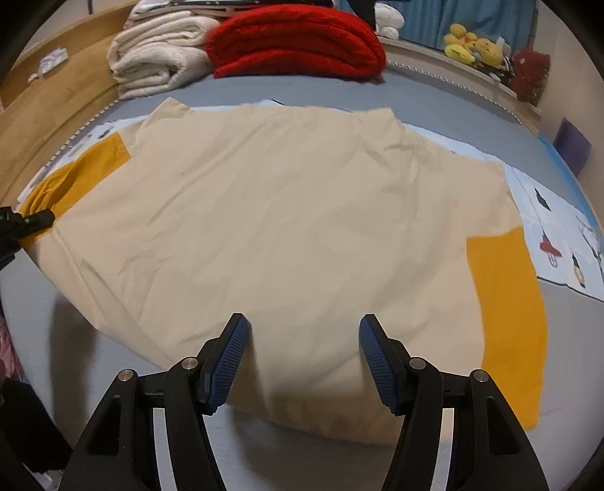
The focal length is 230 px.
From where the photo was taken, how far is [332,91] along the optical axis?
49.0cm

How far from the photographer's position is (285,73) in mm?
590

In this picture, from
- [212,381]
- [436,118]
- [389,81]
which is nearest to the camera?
[212,381]

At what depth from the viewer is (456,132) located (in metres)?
0.406

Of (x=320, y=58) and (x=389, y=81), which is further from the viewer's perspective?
(x=389, y=81)

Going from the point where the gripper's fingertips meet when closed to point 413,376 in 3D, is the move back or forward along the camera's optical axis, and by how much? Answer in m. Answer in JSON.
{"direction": "back", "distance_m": 0.062}

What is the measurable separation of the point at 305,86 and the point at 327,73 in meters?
0.139

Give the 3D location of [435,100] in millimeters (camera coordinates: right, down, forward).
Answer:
(426, -500, 531)

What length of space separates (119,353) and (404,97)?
0.795 m

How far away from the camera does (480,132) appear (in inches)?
17.02

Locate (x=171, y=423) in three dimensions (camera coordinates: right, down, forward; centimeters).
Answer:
(-3.8, 4.9, 4.7)

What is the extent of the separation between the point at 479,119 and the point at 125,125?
112.8cm

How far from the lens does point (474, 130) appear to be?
43.3 cm

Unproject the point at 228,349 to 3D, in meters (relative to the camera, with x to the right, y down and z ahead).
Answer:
(-0.032, 0.041, 0.091)

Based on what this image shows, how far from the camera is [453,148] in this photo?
0.362m

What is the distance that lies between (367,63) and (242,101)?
1.268 ft

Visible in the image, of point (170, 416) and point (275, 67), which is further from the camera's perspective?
point (275, 67)

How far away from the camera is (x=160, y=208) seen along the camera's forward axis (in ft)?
0.619

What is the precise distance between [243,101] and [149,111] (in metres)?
0.344

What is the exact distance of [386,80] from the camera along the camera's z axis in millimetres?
595

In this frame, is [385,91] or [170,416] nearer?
[170,416]

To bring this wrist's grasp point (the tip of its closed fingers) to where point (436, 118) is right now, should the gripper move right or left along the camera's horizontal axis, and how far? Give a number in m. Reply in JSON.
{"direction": "right", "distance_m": 0.337}

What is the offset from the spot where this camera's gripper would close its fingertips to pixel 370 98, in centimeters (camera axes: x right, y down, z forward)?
(17.1, -43.4, 34.4)

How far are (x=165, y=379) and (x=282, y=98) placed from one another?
578mm

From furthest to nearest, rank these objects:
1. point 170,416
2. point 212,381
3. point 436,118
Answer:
point 436,118 → point 212,381 → point 170,416

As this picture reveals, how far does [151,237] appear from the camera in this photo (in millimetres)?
174

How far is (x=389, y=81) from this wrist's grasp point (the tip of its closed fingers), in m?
0.847
